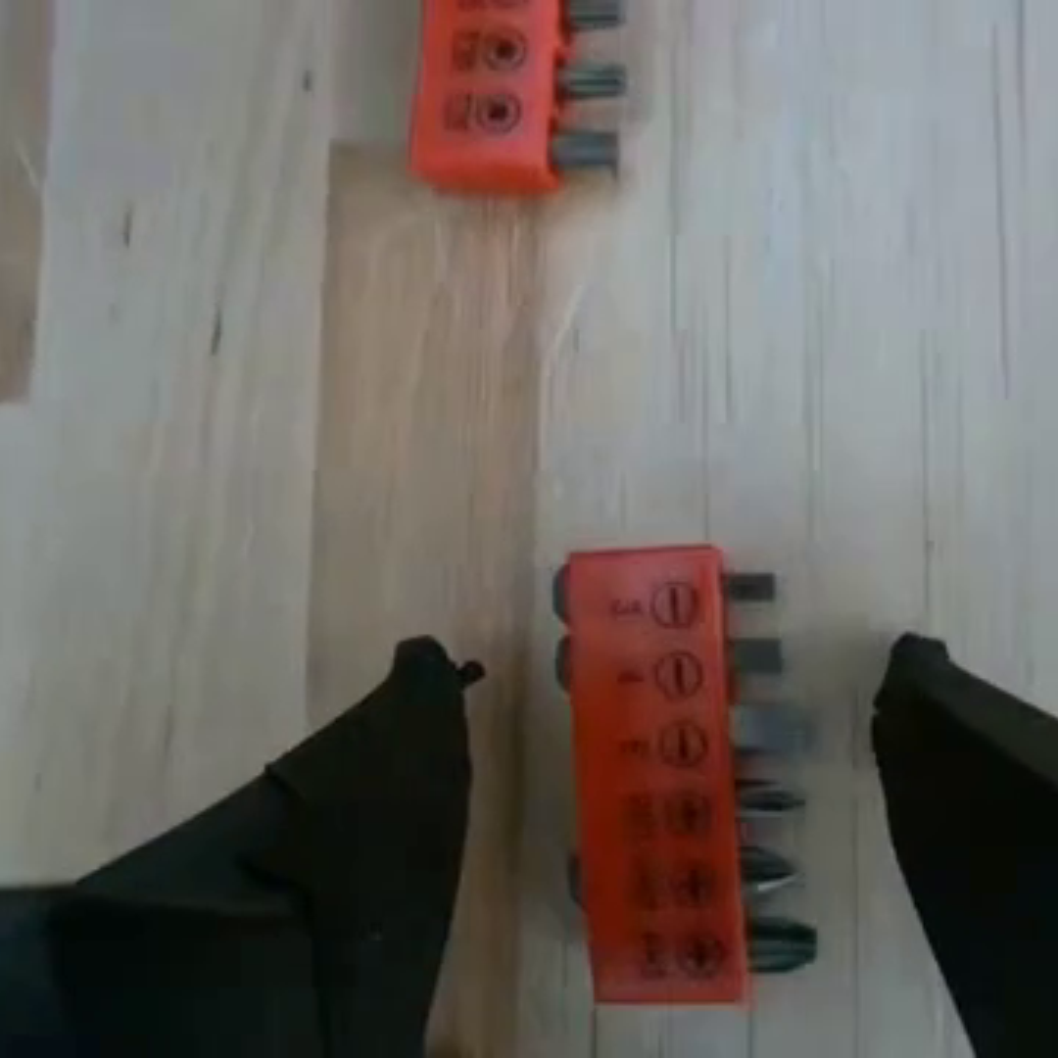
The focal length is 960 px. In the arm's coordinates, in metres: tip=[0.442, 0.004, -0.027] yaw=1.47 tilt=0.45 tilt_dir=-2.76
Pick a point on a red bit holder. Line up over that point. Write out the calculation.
Red bit holder: pixel (665, 780)
Spot straight below the gripper: (684, 694)
Gap right in the image ≈ 0.000 m
Gap up in the image ≈ -0.007 m
Image right, in the arm's axes = (cos(yaw), sin(yaw)) = (cos(1.47), sin(1.47)) = (0.101, 0.995)
Image up, in the arm's axes = (-sin(yaw), cos(yaw)) = (-0.995, 0.101)
Move = gap right * image right + gap up * image up = 0.000 * (0.101, 0.995) + (-0.007) * (-0.995, 0.101) = (0.007, -0.001) m
New position = tip + move = (0.442, 0.004) + (0.007, -0.001) = (0.449, 0.003) m
Length of the move = sqrt(0.007^2 + (-0.001)^2) = 0.007 m
Lined up to begin with (within 0.02 m)? 0.007 < 0.02, so yes
